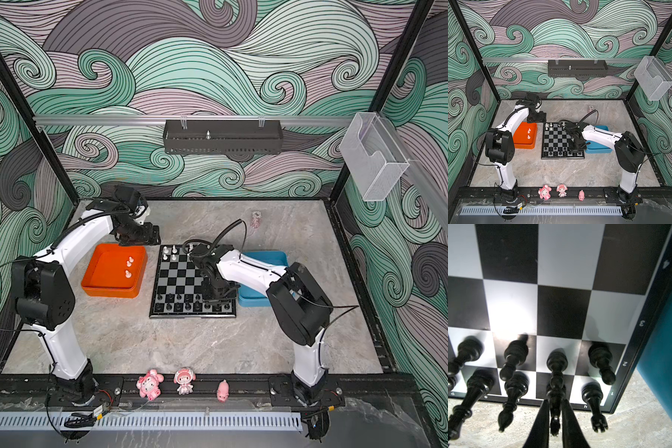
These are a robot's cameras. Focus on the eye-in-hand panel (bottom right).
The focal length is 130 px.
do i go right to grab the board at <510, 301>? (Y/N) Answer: N
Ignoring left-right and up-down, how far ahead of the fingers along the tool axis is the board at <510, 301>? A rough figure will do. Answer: 17 millimetres
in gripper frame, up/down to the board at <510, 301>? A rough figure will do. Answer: up: 69 millimetres
